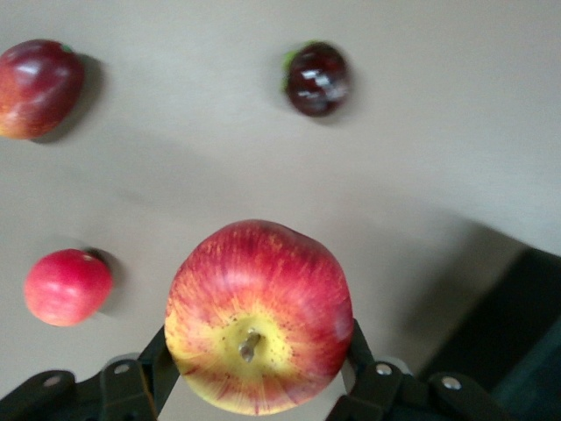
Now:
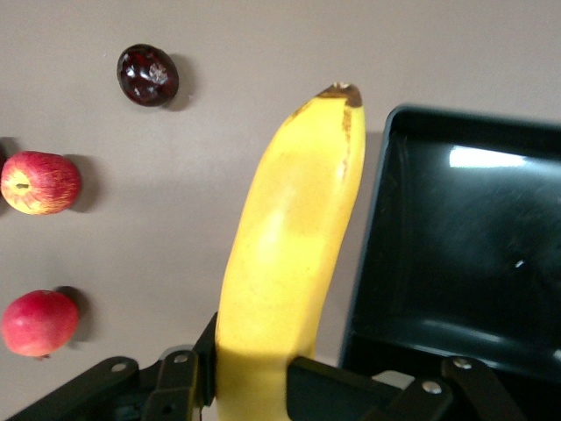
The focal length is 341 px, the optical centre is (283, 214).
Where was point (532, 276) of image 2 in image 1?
out of view
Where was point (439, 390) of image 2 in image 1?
on the gripper
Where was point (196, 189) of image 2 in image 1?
[303, 211]
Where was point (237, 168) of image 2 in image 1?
[357, 209]
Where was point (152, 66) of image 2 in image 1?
[336, 73]
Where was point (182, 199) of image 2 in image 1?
[282, 215]
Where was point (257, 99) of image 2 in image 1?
[413, 149]
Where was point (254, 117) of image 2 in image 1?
[401, 166]
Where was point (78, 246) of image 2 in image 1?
[133, 215]
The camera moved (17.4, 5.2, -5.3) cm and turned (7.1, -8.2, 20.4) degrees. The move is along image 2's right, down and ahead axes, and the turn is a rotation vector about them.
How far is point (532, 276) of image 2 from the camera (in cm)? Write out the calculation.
Match in image 1: out of view, so can't triangulate
Depth by eye ~ 33.3 cm
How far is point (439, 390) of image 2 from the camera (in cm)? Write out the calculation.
Match in image 1: it moves with the camera, so can't triangulate
Depth by eye ~ 9.9 cm
